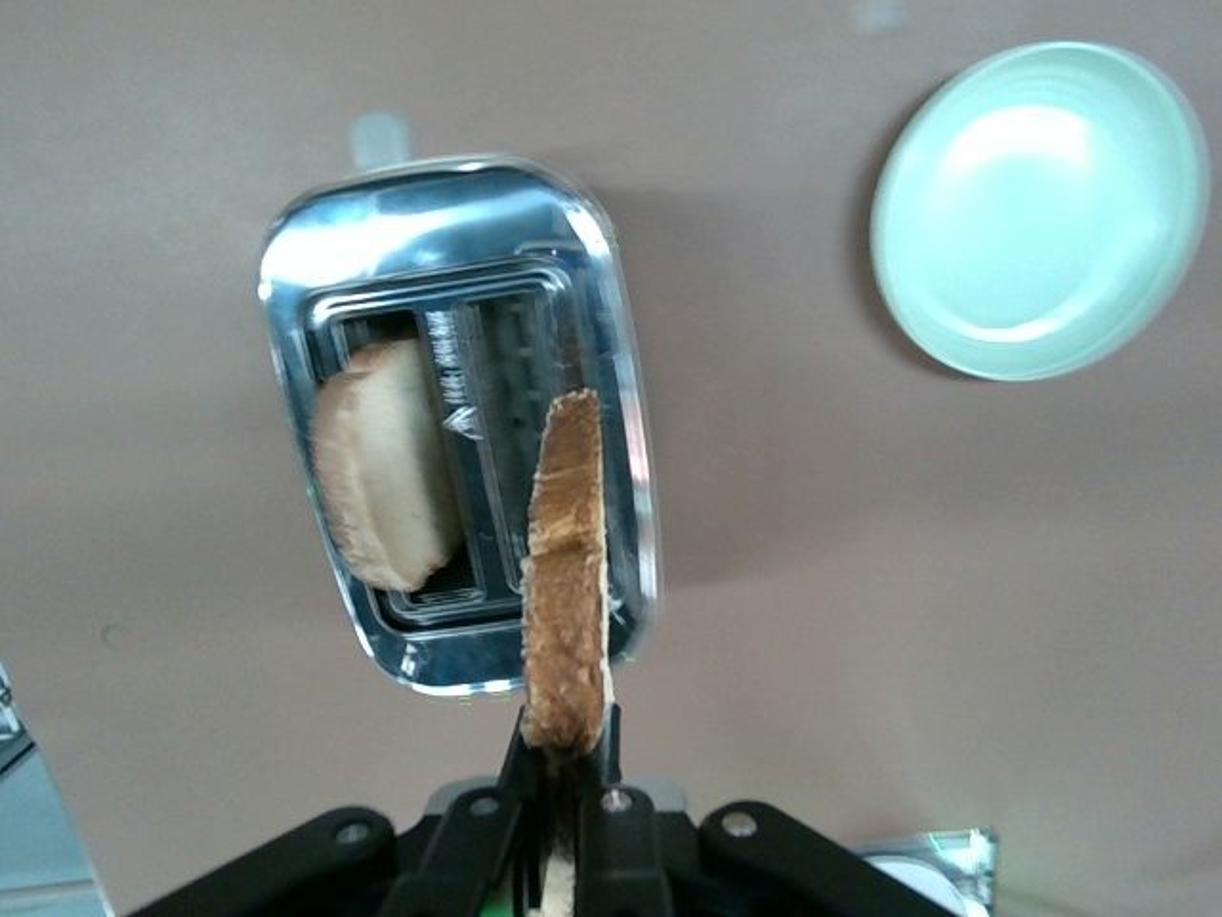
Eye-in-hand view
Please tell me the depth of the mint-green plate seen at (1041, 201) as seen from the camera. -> I'd say 468 millimeters.
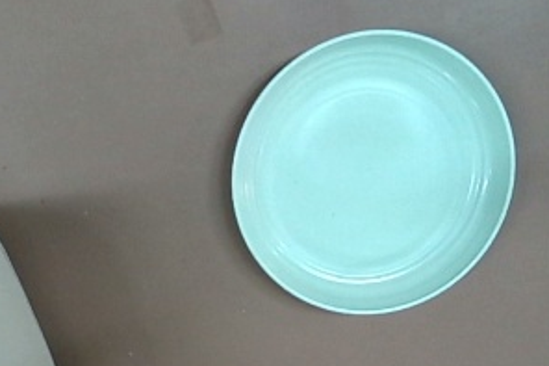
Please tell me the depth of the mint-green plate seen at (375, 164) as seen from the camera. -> I'd say 515 millimeters.
